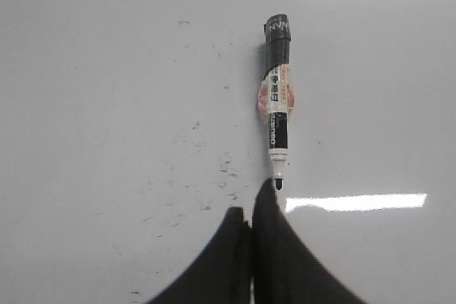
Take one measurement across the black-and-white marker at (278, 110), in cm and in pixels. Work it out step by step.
True size: about 13.5 cm
Edges: (277, 15), (280, 188)
Size in the image = sqrt((280 - 277)^2 + (188 - 15)^2) = 173 px
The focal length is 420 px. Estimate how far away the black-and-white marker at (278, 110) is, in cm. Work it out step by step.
Distance = focal length * true size / size in the image = 420 * 13.5 / 173 = 32.8 cm
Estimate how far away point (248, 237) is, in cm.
11.5
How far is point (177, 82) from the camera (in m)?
0.348
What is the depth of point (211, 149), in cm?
33.6
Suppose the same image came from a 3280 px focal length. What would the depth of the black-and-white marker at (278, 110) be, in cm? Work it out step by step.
Distance = focal length * true size / size in the image = 3280 * 13.5 / 173 = 256.0 cm
